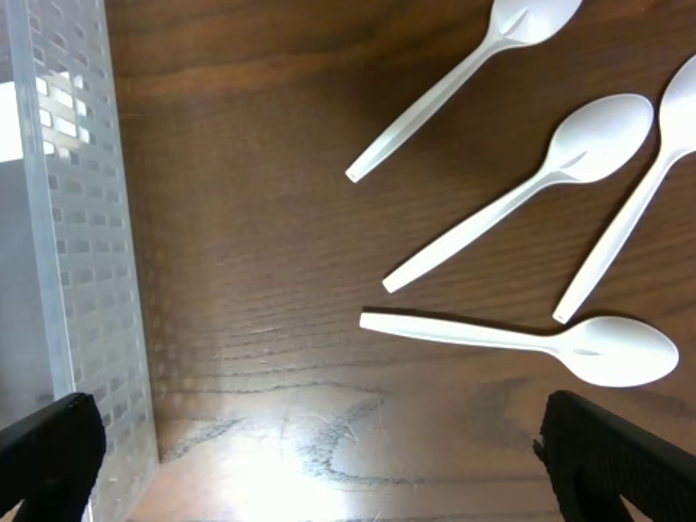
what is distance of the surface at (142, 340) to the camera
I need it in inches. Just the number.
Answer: 10.3
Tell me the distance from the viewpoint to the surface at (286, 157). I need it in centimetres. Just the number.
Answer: 25.8
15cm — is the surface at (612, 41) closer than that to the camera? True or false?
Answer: false
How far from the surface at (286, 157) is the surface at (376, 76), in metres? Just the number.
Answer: 0.065
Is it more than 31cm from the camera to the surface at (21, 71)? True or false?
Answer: false
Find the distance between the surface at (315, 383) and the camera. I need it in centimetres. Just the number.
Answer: 26.4
